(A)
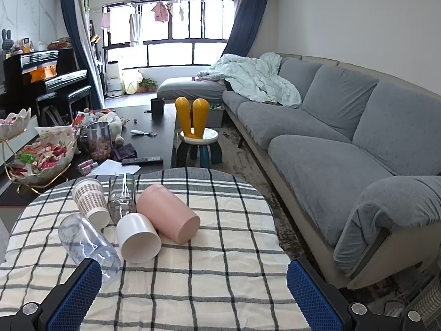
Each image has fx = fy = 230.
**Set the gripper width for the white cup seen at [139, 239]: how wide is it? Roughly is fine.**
0.06 m

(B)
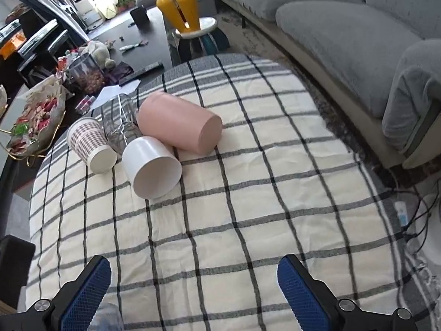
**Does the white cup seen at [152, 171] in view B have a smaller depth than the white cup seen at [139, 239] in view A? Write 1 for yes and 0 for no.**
1

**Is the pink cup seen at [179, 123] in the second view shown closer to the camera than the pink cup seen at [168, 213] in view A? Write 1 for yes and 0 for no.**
1

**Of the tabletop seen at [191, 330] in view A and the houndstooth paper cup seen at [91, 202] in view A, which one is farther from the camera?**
the houndstooth paper cup

